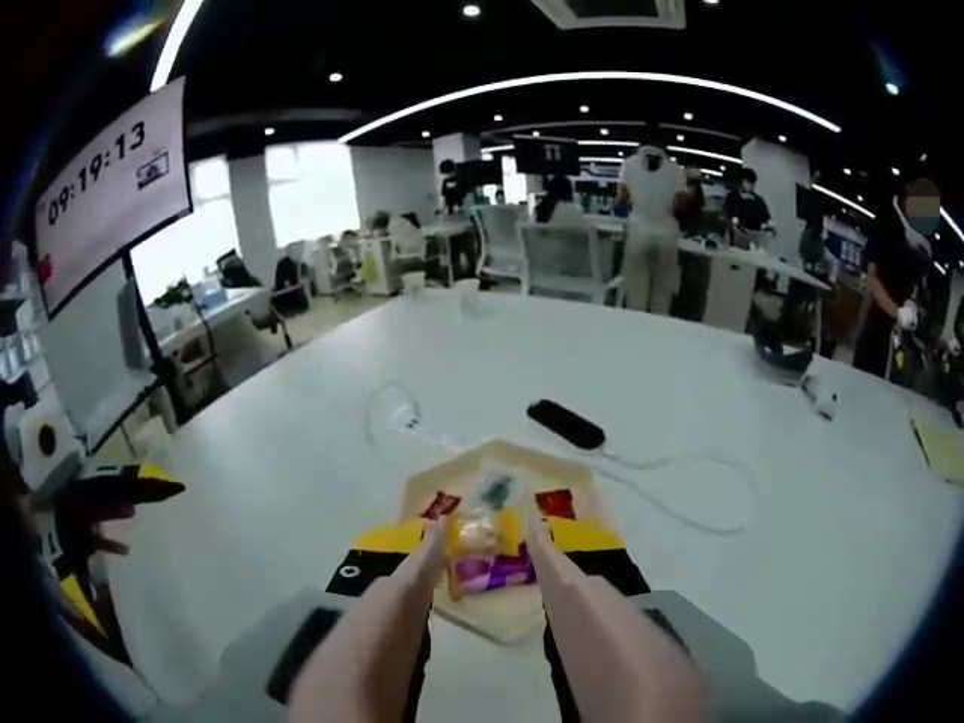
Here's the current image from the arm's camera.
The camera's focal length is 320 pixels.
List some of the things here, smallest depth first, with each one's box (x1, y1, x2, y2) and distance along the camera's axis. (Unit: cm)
- beige hexagonal tray: [401, 440, 606, 643], 20.4 cm
- purple snack packet: [452, 544, 536, 593], 22.8 cm
- yellow snack packet: [446, 508, 524, 559], 26.1 cm
- red snack packet: [535, 490, 577, 520], 29.3 cm
- red snack packet: [422, 491, 461, 520], 30.4 cm
- black power bank: [527, 399, 606, 450], 38.5 cm
- white cable: [363, 380, 759, 536], 45.6 cm
- paper cup: [453, 279, 479, 310], 77.7 cm
- paper cup: [402, 271, 425, 295], 93.6 cm
- white office chair: [518, 223, 622, 306], 156.6 cm
- white office chair: [474, 205, 526, 282], 214.8 cm
- large display screen: [514, 137, 580, 176], 219.1 cm
- white office chair: [390, 224, 428, 262], 320.6 cm
- large display screen: [456, 160, 503, 188], 331.7 cm
- white office chair: [325, 239, 362, 301], 399.5 cm

